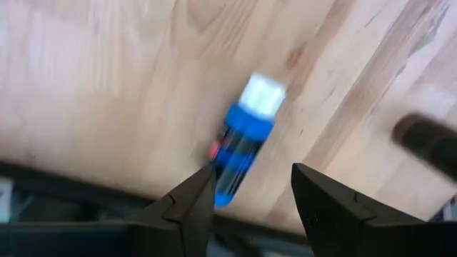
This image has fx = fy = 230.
Is the white cap near (263, 96) right of the gripper or left of it?
A: right
B: left
A
Tell me whether the white cap near (263, 96) is above or below the gripper axis in the wrist view, and how far.
A: up 2.1 cm
B: down 2.1 cm
A
How far in front of the end effector tip, along its axis, is the white cap near (263, 96)?
A: 0.7 cm
B: 1.6 cm
C: 7.3 cm
D: 3.4 cm
C
